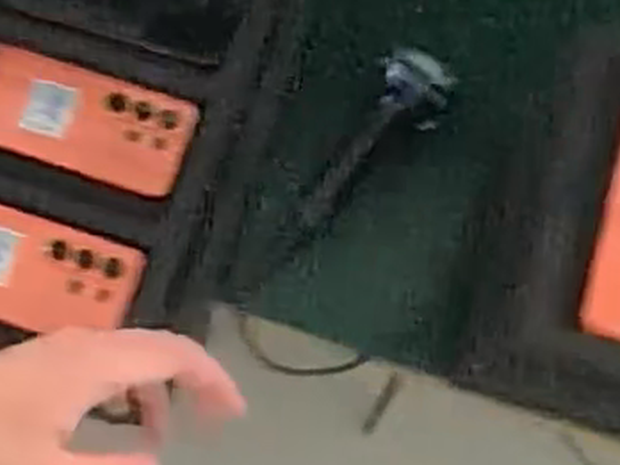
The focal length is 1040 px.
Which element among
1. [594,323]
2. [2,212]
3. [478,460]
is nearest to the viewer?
[594,323]

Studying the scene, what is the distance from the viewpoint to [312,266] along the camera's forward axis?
82.1cm

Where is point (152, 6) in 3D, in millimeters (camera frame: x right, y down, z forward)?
(-125, -180, 820)

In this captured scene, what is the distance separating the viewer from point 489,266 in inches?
32.18

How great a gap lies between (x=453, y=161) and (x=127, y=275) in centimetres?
27.6

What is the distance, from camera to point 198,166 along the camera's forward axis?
80.4cm

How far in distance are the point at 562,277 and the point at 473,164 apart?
0.11m

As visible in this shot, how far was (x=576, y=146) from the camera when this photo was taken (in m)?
0.84

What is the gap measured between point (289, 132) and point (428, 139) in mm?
110

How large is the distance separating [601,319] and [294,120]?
0.30 m

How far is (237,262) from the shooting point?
2.661 ft

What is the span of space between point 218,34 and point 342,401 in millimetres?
915

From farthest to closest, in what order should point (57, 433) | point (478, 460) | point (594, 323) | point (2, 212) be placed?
point (478, 460), point (2, 212), point (594, 323), point (57, 433)

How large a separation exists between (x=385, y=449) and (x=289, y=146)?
87.5 centimetres

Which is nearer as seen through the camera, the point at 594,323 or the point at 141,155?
the point at 594,323

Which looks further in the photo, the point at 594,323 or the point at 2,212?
the point at 2,212

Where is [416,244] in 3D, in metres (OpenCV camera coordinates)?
(0.082, 0.010, 0.825)

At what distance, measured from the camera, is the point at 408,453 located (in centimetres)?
160.0

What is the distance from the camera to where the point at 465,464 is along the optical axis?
158.9 centimetres

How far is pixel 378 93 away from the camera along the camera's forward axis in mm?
833

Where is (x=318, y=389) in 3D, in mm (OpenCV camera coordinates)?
(12, 243, 1626)

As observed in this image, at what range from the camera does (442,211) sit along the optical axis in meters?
0.82

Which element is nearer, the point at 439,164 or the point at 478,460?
the point at 439,164
